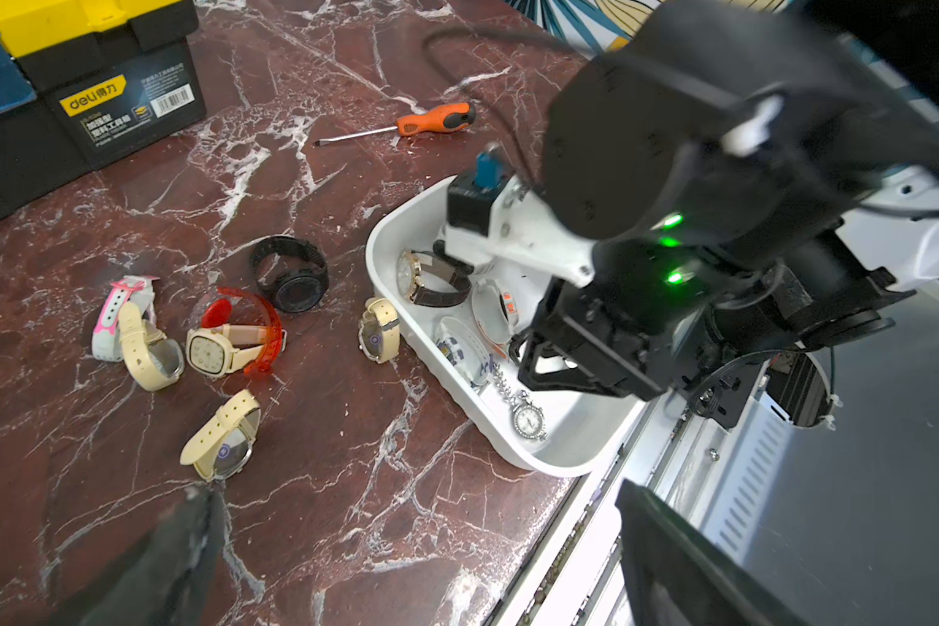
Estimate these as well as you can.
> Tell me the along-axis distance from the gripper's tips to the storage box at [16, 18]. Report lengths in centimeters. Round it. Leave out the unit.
27
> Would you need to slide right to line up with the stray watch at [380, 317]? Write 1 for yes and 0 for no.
0
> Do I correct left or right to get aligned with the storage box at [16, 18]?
left
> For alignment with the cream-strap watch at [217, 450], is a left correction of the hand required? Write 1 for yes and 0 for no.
1
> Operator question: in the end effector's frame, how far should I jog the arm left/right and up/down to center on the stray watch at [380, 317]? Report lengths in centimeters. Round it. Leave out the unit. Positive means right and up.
[-3, -8]
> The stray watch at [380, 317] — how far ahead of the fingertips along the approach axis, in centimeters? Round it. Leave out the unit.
19
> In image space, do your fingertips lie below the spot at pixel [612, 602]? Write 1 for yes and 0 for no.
0
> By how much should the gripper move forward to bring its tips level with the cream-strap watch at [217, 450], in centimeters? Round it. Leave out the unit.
14
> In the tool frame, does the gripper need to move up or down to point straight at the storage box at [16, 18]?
up
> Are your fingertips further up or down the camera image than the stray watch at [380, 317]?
down
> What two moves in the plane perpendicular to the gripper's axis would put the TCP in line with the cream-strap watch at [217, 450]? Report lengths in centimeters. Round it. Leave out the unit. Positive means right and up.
[-14, -14]
